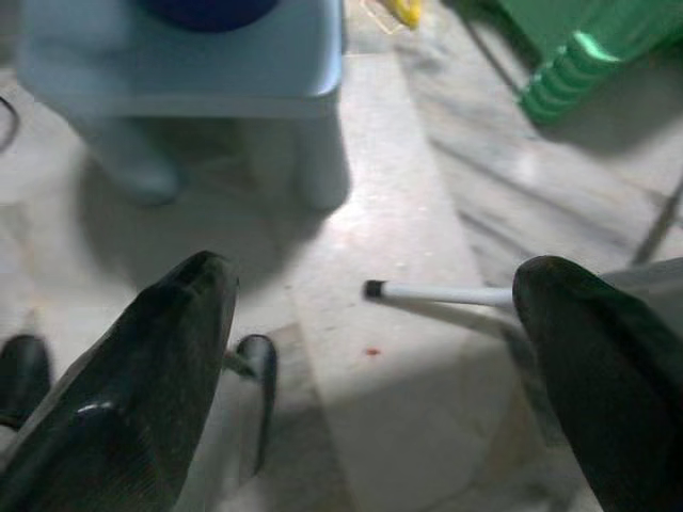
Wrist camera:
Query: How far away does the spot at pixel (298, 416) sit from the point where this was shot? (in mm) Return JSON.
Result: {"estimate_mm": 624}
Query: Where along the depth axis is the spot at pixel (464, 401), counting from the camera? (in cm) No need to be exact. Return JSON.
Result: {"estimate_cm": 65}
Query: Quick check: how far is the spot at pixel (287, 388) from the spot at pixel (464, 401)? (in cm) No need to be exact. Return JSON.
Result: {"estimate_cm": 26}
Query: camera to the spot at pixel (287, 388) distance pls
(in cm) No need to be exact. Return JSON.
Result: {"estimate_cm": 62}
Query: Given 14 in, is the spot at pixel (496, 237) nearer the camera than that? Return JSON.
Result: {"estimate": false}
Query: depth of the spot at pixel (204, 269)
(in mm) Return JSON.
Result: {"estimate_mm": 85}
